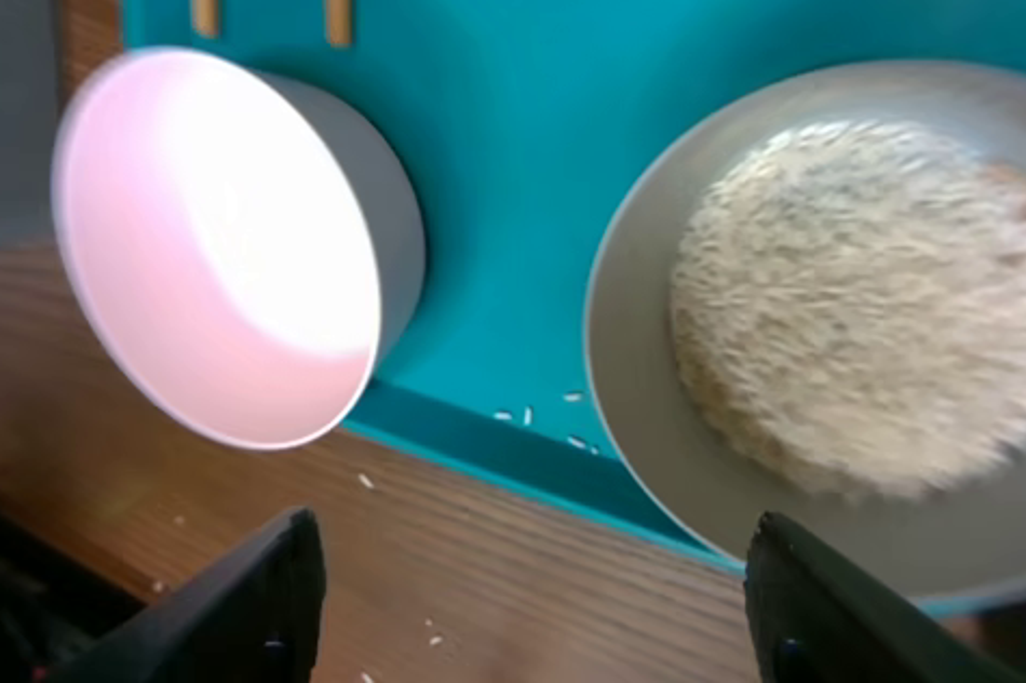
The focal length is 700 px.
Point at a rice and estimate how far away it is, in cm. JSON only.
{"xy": [880, 279], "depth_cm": 17.1}
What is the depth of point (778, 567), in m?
0.083
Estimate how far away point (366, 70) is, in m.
0.218
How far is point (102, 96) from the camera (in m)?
0.204
